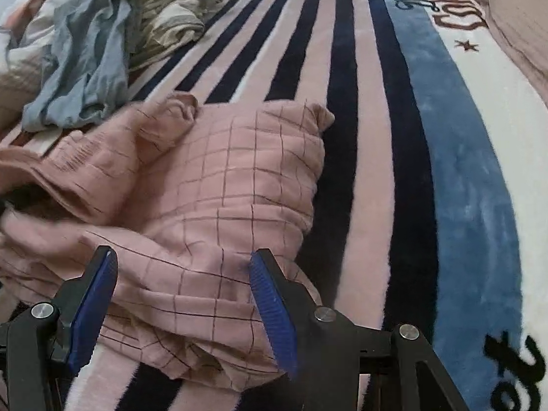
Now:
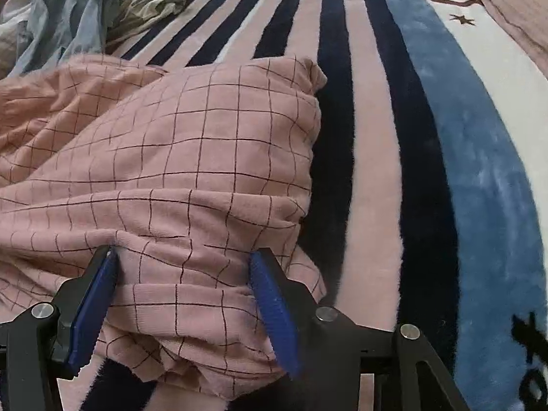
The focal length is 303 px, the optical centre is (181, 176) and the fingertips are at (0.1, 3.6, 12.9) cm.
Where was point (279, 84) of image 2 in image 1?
[289, 129]
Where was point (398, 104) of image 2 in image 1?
[398, 141]
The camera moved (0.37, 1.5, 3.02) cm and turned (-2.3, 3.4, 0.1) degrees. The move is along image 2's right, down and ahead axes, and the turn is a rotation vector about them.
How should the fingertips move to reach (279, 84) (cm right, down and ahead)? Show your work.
Match in image 1: (289, 129)
Lens distortion: too large to triangulate
Depth by eye ≈ 14.5 cm
Right of the camera ≈ 5.1 cm
Down from the camera ≈ -4.7 cm
From the fingertips = (right, down, depth) - fingertips = (5.1, -4.7, 14.5) - (0.1, 3.6, 12.9) = (5.0, -8.3, 1.6) cm
Would the fingertips close on that exact spot? no
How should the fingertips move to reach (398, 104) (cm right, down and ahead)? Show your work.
Match in image 1: (398, 141)
Lens distortion: too large to triangulate
Depth by eye ≈ 17.0 cm
Right of the camera ≈ 15.4 cm
Down from the camera ≈ -5.1 cm
From the fingertips = (right, down, depth) - fingertips = (15.4, -5.1, 17.0) - (0.1, 3.6, 12.9) = (15.3, -8.7, 4.1) cm
Would the fingertips close on that exact spot? no
